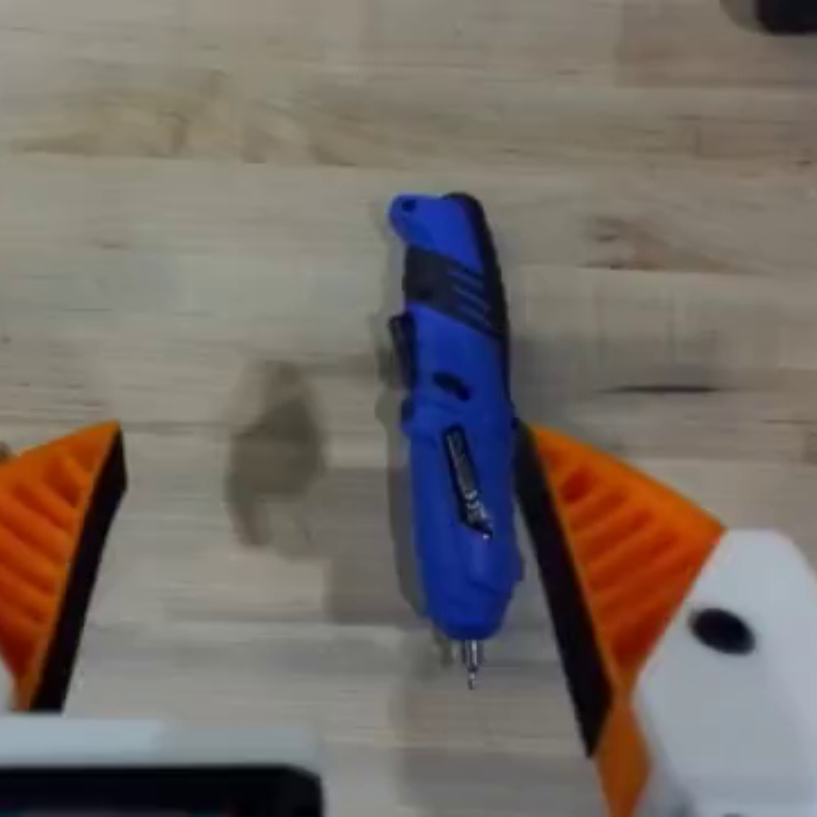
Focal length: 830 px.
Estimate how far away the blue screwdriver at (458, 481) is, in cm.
39.8
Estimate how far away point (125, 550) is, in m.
0.42
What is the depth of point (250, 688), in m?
0.41
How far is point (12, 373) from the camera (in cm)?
41.8
